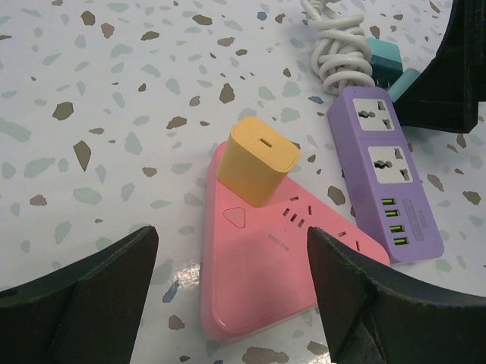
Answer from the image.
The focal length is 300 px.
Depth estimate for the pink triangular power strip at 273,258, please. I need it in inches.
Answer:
Depth: 7 in.
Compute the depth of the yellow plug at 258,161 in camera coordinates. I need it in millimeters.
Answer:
171 mm, roughly.
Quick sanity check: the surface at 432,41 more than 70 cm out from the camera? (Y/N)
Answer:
N.
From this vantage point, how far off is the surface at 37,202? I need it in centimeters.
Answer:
Looks like 21 cm.
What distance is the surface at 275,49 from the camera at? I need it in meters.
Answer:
Looks like 0.32 m.
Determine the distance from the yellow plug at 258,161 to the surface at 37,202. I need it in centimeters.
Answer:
About 16 cm apart.
